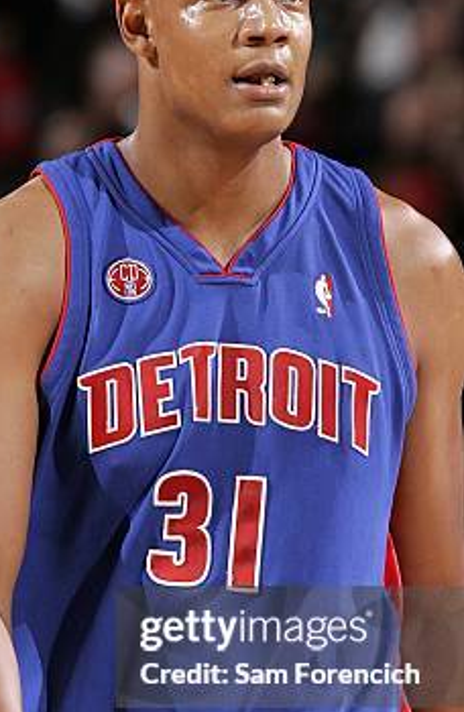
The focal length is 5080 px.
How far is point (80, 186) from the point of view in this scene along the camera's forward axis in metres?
6.55

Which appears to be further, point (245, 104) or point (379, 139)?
point (379, 139)

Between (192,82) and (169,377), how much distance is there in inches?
15.4

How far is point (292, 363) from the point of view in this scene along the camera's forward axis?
6.36m

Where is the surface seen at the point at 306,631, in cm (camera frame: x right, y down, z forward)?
(9, 34, 630)

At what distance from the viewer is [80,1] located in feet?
92.1

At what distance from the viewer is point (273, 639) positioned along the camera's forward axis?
626 cm

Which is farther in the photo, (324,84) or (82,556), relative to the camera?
(324,84)

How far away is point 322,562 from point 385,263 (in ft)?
1.63

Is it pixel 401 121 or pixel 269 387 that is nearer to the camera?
pixel 269 387

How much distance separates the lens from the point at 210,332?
6.35 metres

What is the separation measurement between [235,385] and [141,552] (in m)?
0.24

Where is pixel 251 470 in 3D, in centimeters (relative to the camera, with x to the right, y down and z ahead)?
(2, 14, 626)

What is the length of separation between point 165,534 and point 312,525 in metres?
0.19

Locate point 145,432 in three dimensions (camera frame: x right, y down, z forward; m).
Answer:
(-0.11, 0.09, 6.24)

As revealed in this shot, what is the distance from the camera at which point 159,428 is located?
20.5 feet

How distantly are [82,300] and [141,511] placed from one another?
0.89 feet

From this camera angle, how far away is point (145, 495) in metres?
6.27

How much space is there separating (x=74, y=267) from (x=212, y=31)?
13.4 inches

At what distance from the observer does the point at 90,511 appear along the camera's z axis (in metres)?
6.32

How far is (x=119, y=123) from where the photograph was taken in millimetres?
24505
